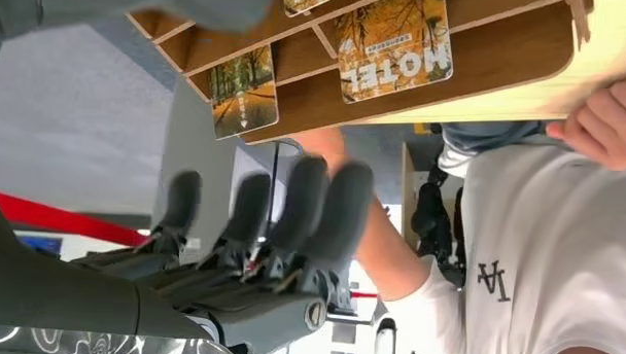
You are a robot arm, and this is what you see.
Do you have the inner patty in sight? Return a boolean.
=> False
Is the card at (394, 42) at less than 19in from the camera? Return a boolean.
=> True
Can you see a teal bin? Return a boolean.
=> False
